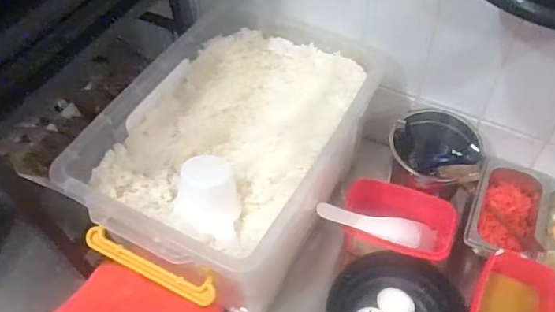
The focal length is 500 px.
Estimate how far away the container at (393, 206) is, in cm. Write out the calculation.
Edges: (344, 203), (455, 233)
Actual size ≈ 17.2 cm
Apparent size = √((455 - 344)² + (233 - 203)²) = 115 px
Distance = focal length × actual size / apparent size = 500 × 17.2 / 115 = 74.8 cm
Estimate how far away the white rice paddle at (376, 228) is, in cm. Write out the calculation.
Edges: (316, 210), (435, 240)
Actual size ≈ 18.0 cm
Apparent size = √((435 - 316)² + (240 - 210)²) = 123 px
Distance = focal length × actual size / apparent size = 500 × 18.0 / 123 = 73.2 cm
